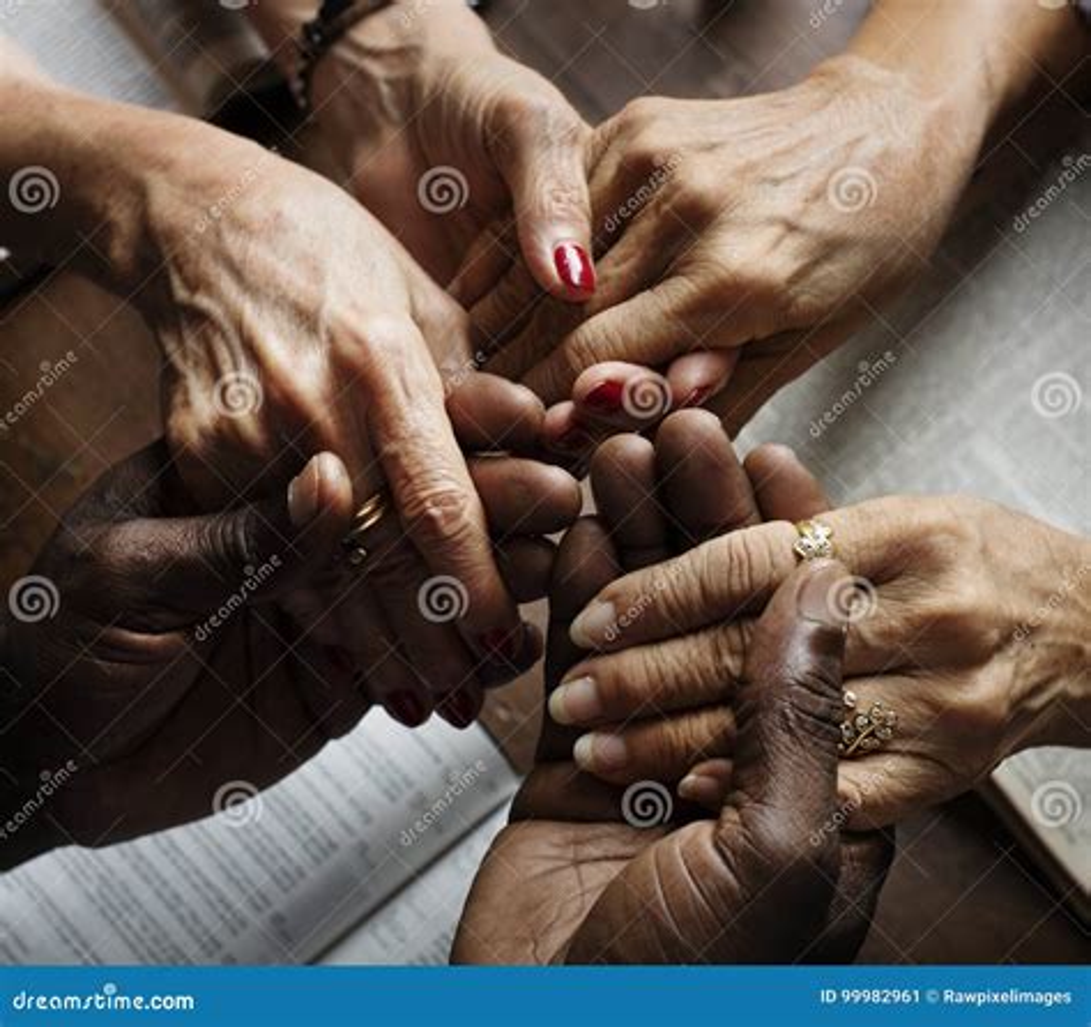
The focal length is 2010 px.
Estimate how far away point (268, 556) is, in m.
0.50
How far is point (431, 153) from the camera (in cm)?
57.5
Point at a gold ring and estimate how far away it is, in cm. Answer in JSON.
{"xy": [364, 528], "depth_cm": 51.4}
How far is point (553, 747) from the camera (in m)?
0.51
